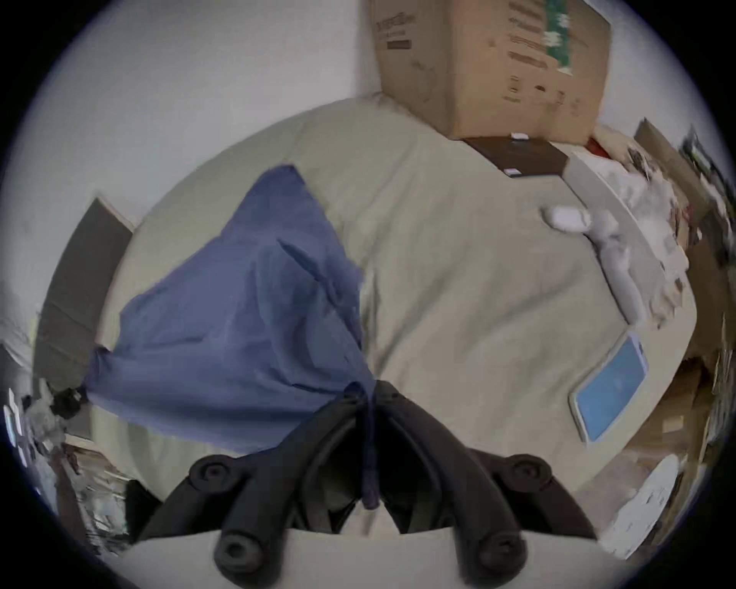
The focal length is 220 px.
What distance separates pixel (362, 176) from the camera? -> About 326 millimeters.
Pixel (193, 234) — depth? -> Looks like 382 millimeters.
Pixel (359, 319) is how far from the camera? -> The depth is 217 millimeters.
